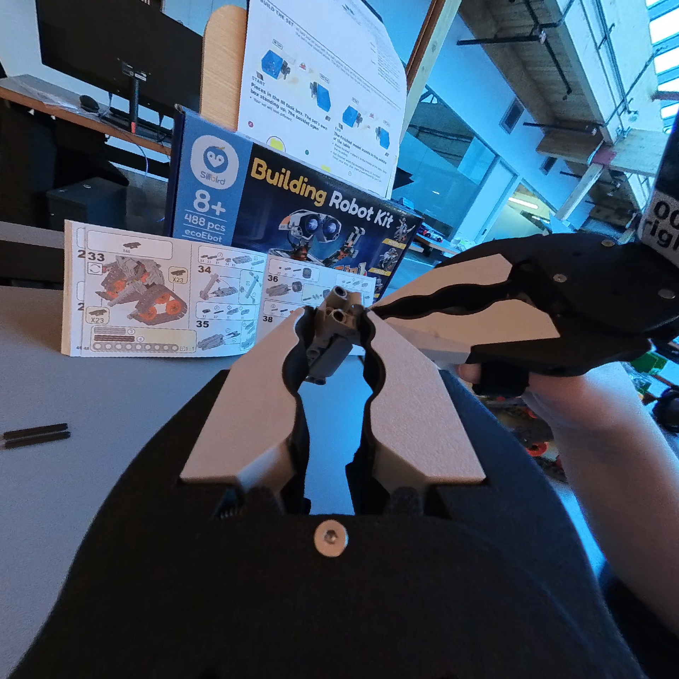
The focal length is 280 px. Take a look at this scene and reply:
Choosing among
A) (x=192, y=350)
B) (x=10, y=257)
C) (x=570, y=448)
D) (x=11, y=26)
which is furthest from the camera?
(x=11, y=26)

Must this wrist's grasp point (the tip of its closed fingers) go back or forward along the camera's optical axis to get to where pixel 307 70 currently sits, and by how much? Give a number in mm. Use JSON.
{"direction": "forward", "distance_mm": 230}

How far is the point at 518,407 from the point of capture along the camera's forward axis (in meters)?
0.490

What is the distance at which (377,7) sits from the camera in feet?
10.381

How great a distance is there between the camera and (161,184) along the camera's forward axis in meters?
3.162

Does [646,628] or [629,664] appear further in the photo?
[646,628]

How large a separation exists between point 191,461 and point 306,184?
0.329m

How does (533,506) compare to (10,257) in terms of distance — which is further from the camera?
(10,257)

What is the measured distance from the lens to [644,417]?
191 mm

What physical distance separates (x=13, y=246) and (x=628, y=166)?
7.341m

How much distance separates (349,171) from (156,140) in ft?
4.224

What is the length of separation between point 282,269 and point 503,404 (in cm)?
42.3

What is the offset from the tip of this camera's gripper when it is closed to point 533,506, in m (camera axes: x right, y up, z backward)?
(0.040, -0.048, 0.095)

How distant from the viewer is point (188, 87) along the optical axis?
1210 mm

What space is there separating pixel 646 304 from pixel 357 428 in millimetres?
263

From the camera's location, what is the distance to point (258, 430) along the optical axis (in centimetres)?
7.5

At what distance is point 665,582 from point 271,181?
1.606 ft

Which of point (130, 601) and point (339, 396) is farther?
point (339, 396)

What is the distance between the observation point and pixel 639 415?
18.7cm

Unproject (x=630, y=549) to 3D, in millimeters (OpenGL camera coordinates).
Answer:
(232, -167, -228)

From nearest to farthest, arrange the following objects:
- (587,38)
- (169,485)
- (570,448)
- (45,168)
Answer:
(169,485), (570,448), (45,168), (587,38)

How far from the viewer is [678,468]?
0.206 meters

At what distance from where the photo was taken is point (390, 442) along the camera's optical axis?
0.071m

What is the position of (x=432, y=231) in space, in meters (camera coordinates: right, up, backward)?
(0.934, 1.087, -2.866)

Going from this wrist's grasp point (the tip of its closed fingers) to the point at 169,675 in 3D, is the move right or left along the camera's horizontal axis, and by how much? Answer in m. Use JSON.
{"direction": "left", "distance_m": 0.022}

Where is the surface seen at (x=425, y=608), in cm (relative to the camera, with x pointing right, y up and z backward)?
(1.3, -4.0, -4.2)

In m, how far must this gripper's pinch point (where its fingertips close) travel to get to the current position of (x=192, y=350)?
0.227
